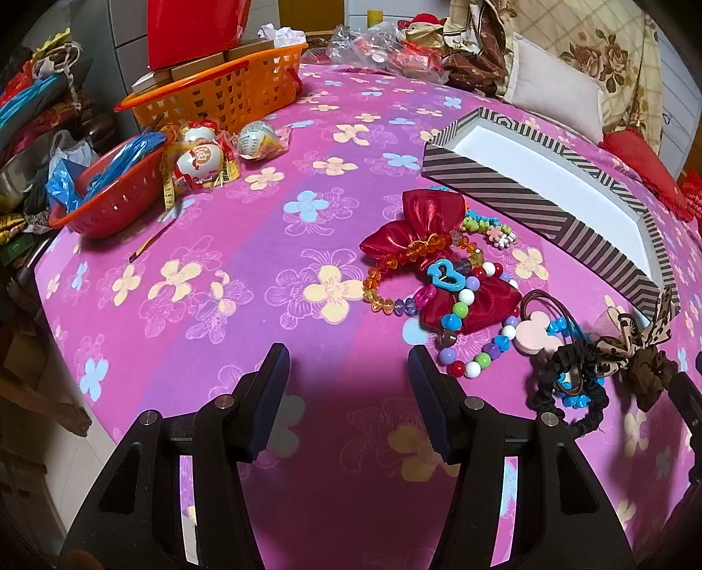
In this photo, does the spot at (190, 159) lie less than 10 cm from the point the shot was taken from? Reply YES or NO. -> NO
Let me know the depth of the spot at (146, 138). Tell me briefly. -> Depth: 17 cm.
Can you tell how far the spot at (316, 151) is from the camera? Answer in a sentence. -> It's 28 cm away.
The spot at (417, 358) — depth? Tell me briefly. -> Somewhere near 11 cm.
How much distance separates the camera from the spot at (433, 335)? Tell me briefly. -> About 15 cm.
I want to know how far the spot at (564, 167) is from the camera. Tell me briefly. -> 28 cm.
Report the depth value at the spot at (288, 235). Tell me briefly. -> 20 cm, roughly.
